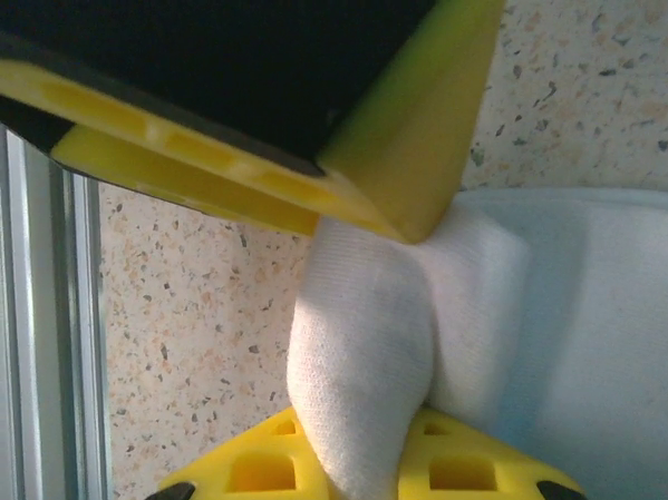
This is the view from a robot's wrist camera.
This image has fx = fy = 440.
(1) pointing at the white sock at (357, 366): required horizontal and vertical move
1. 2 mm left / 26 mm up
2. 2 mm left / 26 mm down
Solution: 1. 2 mm left / 26 mm up
